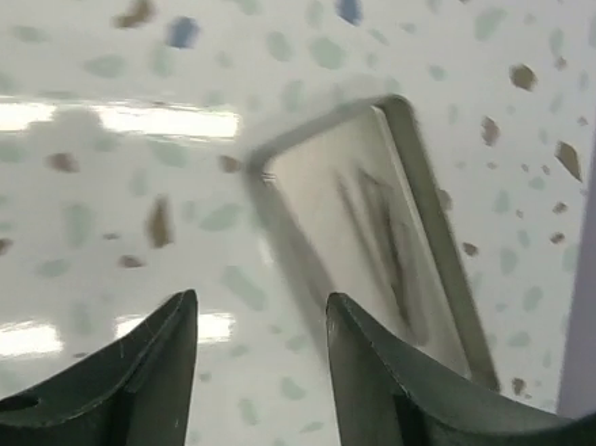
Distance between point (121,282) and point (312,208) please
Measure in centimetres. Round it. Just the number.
11
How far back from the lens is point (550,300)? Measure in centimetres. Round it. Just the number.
37
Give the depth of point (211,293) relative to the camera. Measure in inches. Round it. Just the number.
11
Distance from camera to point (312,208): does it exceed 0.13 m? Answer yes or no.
yes
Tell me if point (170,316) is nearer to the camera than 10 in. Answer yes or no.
yes
